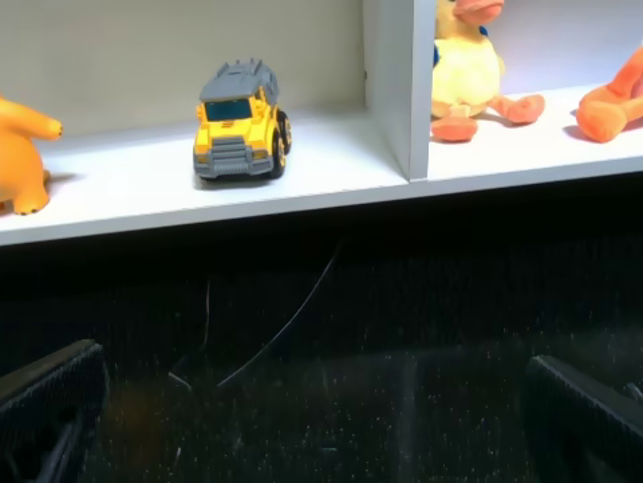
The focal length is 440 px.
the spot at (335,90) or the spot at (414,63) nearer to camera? spot at (414,63)
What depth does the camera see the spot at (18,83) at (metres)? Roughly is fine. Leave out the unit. 0.42
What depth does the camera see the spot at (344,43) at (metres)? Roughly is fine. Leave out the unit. 0.42
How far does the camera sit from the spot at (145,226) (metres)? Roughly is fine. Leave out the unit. 0.30
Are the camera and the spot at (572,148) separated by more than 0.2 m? yep
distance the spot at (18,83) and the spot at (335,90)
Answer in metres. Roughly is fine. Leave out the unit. 0.32
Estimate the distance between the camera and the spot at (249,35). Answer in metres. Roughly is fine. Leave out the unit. 0.41
